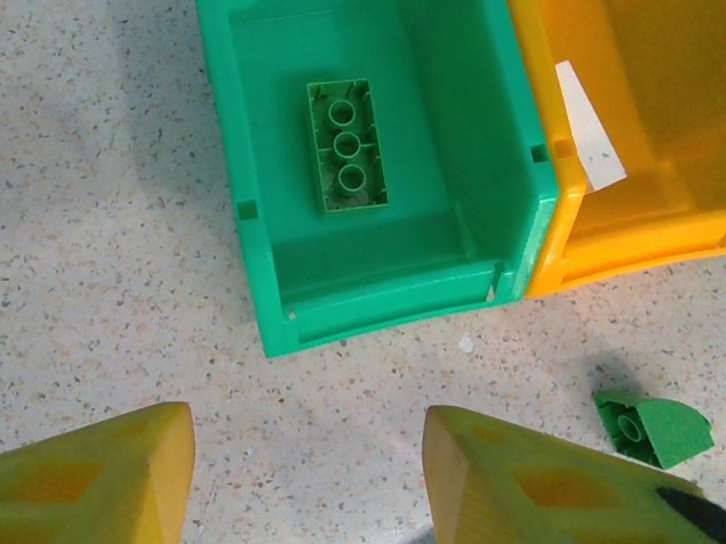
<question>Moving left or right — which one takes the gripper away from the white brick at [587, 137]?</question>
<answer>left</answer>
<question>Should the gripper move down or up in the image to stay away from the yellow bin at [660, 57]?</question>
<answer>down</answer>
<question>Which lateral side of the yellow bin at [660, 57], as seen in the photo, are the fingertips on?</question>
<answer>left</answer>
